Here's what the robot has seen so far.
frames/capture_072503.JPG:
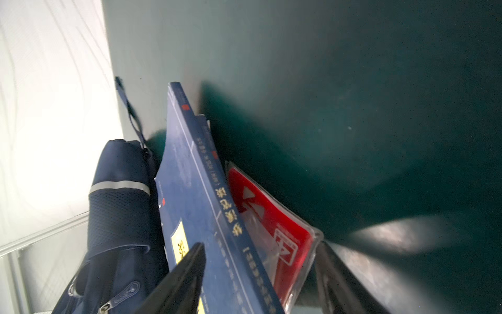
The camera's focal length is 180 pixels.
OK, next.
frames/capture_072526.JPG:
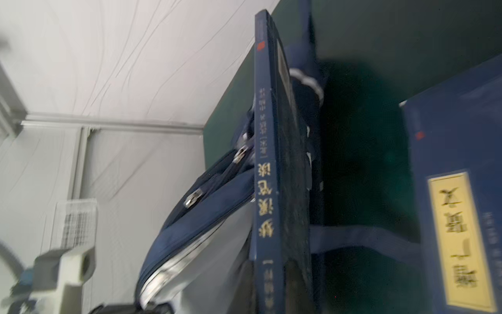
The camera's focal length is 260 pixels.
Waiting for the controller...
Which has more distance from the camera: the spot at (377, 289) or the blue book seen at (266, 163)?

the spot at (377, 289)

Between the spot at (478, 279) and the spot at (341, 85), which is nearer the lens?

the spot at (478, 279)

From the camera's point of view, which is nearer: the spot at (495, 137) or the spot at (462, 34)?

the spot at (495, 137)

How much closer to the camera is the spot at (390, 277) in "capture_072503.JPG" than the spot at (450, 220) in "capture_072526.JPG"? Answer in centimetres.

13.8 centimeters

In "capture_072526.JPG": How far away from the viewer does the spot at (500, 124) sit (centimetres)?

approximately 19.0 centimeters

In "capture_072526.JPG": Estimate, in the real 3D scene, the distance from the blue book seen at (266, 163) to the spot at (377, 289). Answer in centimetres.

approximately 30.3 centimeters

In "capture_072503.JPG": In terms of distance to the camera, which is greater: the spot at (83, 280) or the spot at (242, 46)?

the spot at (83, 280)

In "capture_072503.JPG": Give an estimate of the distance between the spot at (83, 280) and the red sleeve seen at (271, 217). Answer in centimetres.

approximately 27.0 centimeters

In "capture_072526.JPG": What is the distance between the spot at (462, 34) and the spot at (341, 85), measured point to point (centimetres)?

approximately 15.8 centimeters

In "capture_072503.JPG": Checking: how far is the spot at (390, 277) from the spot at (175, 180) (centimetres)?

approximately 16.2 centimeters

